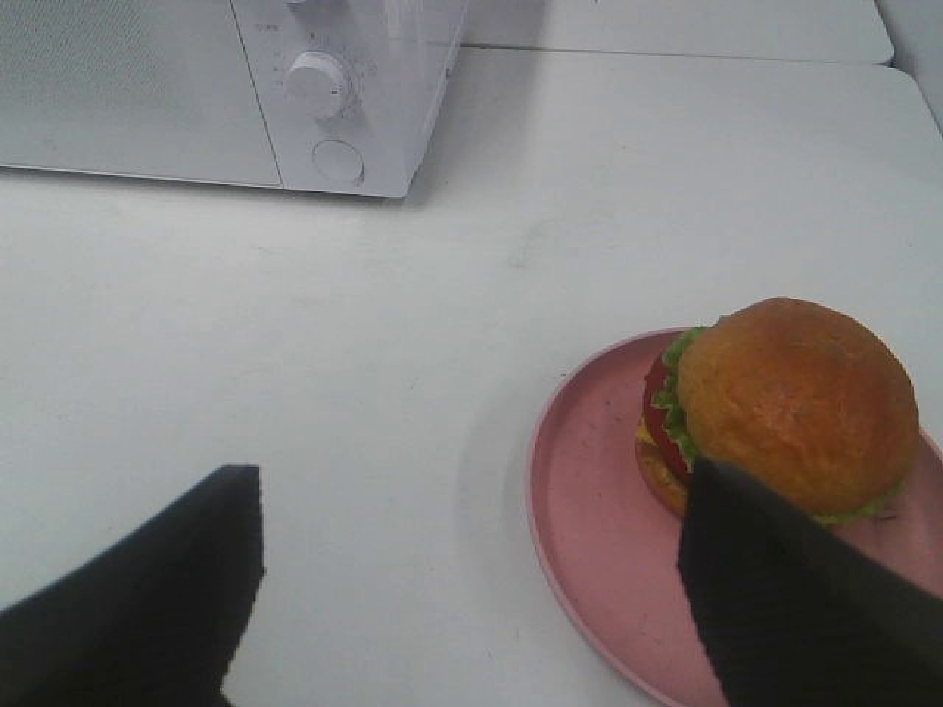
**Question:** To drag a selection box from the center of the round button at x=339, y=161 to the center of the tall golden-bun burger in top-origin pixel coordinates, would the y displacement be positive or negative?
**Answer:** Positive.

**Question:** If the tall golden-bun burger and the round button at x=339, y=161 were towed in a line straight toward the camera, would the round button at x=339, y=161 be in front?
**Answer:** No.

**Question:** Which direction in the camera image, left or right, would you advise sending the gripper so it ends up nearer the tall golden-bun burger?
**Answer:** Right.

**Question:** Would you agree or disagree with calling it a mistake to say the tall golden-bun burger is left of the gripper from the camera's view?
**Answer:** Agree.

